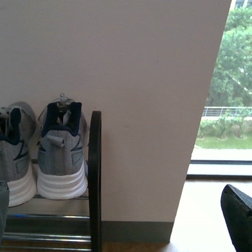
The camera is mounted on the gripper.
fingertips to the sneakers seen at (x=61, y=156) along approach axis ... 225 millimeters
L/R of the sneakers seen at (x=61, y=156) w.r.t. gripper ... left
